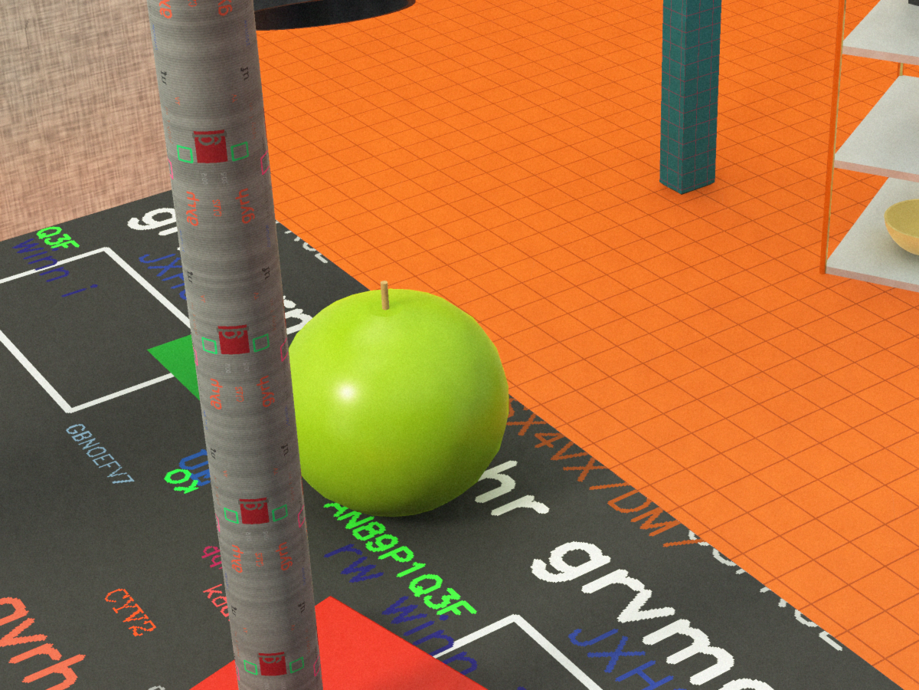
**i need the depth for point x=714, y=212**
93.3in

**i need the depth for point x=207, y=371**
17.8in

**i need the depth for point x=102, y=256**
33.0in

**i need the depth for point x=424, y=546**
25.2in

